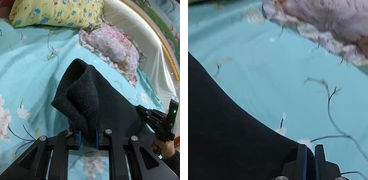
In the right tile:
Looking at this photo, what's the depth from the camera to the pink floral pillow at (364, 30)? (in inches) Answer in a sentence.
The camera sees the pink floral pillow at (364, 30) at a depth of 11.2 inches.

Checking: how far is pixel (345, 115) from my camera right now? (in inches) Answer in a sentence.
Along the camera's viewing axis, pixel (345, 115) is 8.5 inches out.

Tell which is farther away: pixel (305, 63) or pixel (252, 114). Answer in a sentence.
When pixel (305, 63) and pixel (252, 114) are compared by camera distance, the farther is pixel (305, 63).

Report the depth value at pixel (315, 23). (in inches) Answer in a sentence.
The depth of pixel (315, 23) is 13.9 inches.

